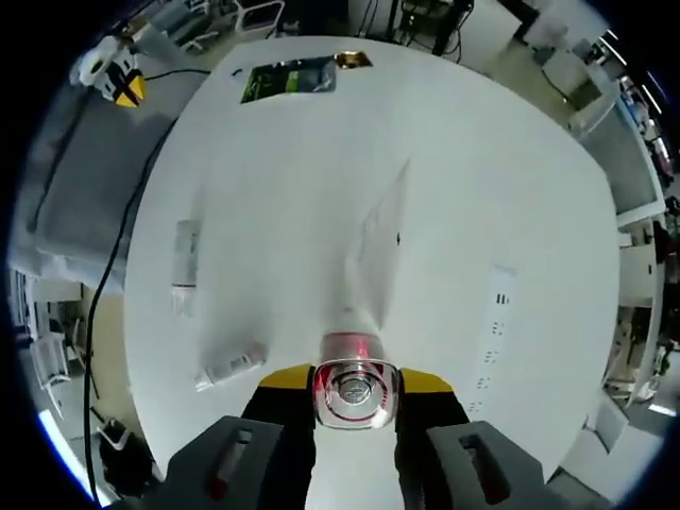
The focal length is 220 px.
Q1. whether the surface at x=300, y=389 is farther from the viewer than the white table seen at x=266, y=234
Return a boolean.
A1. false

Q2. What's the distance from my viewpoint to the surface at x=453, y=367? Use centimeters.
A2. 25.5

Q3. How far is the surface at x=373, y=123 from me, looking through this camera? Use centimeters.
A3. 26.8

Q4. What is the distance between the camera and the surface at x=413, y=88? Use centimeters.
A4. 27.9

